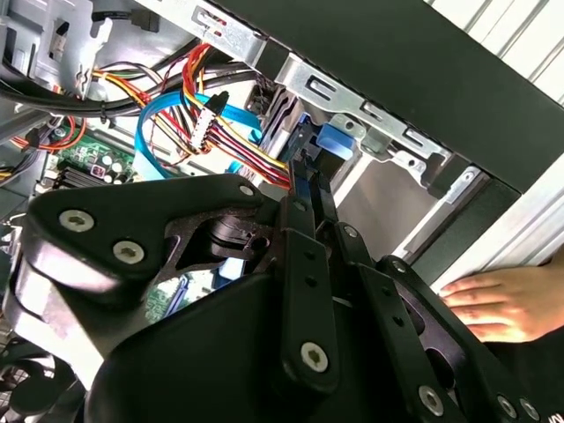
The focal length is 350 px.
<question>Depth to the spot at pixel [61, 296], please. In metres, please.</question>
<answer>Its depth is about 0.067 m.</answer>
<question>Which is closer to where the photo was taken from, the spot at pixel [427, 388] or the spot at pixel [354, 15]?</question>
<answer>The spot at pixel [427, 388] sits closer.</answer>
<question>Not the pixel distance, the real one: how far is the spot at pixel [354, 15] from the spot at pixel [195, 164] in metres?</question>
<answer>~0.226 m</answer>
